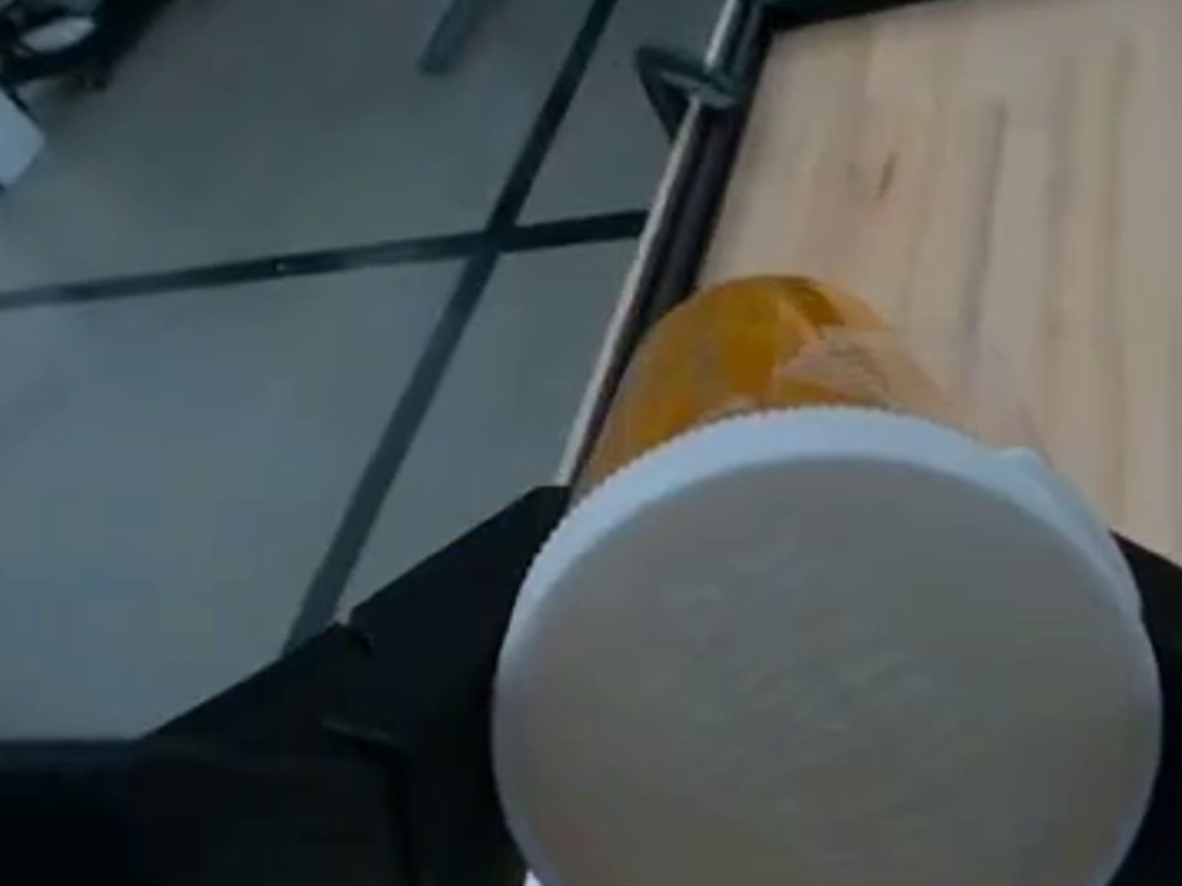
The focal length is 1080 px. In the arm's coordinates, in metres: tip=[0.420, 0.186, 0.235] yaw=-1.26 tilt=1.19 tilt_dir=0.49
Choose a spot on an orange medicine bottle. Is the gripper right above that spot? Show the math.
Orange medicine bottle: at (800, 584)
Spot straight below the gripper: (800, 550)
Gap right in the picture ≈ 0.009 m
Gap up in the picture ≈ -0.026 m
Picture right, in the arm's axes = (cos(yaw), sin(yaw)) = (cos(-1.26), sin(-1.26)) = (0.306, -0.952)
Picture up, in the arm's axes = (-sin(yaw), cos(yaw)) = (0.952, 0.306)
Move = gap right × picture right + gap up × picture up = 0.009 × (0.306, -0.952) + (-0.026) × (0.952, 0.306) = (-0.022, -0.017) m
New position = tip + move = (0.420, 0.186) + (-0.022, -0.017) = (0.398, 0.169) m
Length of the move = √((-0.022)² + (-0.017)²) = 0.028 m
Lined up (within 0.02 m)? 0.028 ≥ 0.02, so no
